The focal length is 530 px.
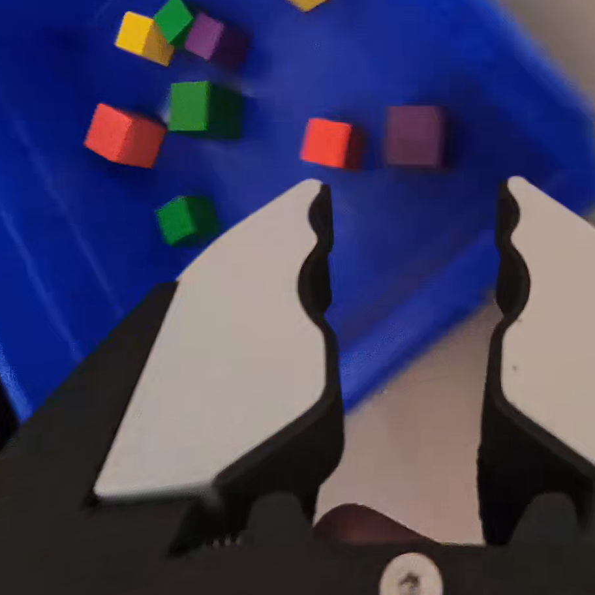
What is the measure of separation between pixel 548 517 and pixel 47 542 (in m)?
0.05

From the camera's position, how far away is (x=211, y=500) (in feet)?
0.23

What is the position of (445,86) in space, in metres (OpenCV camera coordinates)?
(0.069, -0.099, 0.225)

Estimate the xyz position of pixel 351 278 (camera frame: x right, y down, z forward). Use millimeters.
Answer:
(29, -11, 262)

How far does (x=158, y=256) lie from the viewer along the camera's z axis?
30.9 centimetres

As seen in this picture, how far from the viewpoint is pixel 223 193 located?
29.9cm

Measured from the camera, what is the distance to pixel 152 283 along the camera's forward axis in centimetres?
29.4

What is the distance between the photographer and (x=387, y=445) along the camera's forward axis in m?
0.26

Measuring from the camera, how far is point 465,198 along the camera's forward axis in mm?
227

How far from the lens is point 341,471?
0.902 ft

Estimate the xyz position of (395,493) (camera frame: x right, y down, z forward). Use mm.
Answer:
(50, 91, 260)

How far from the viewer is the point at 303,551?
0.06m

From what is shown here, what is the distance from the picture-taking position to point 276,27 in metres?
0.27
